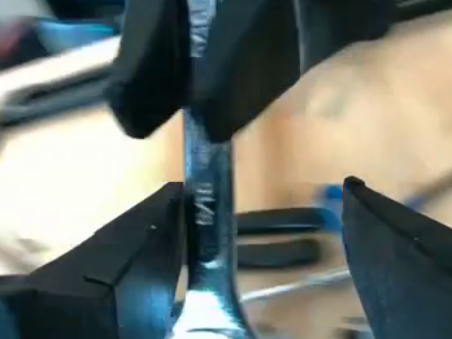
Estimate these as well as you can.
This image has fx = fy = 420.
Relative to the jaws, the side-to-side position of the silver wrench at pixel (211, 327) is 1.4 cm left.
